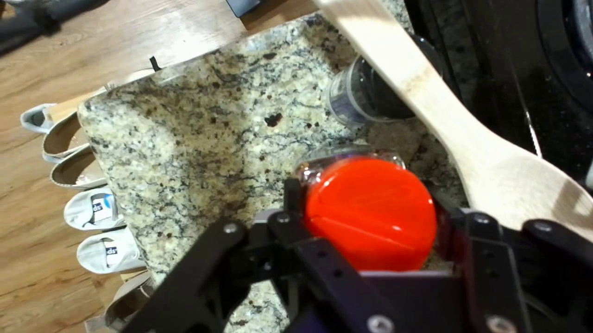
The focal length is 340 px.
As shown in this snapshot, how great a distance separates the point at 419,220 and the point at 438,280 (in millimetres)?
47

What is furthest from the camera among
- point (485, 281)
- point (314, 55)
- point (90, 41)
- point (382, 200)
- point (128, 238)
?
point (90, 41)

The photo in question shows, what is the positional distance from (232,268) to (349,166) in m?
0.062

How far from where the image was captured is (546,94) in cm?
23.5

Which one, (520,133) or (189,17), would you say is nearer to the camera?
(520,133)

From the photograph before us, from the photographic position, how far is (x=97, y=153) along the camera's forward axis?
0.273 meters

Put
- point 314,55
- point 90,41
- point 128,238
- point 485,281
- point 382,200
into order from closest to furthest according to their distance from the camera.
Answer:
point 485,281 < point 382,200 < point 314,55 < point 128,238 < point 90,41

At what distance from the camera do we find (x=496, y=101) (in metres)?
0.231

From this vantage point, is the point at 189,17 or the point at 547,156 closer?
the point at 547,156

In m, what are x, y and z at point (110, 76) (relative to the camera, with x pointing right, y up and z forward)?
(-0.584, 0.284, 1.055)

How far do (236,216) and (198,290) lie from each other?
198 mm

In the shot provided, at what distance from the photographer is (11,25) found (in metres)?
1.023

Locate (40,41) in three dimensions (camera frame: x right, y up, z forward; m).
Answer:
(-0.788, 0.385, 1.036)

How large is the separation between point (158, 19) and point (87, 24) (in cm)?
21.5

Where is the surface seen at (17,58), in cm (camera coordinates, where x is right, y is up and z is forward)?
(-85.8, 33.3, 103.8)

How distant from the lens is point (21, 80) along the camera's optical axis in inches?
41.05

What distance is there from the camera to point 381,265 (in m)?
0.139

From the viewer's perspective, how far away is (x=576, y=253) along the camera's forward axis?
0.102 metres

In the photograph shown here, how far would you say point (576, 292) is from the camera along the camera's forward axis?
101 millimetres

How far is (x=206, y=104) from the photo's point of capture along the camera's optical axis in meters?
0.273

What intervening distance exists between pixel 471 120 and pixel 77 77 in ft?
3.926

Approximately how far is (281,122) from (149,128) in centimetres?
10.5
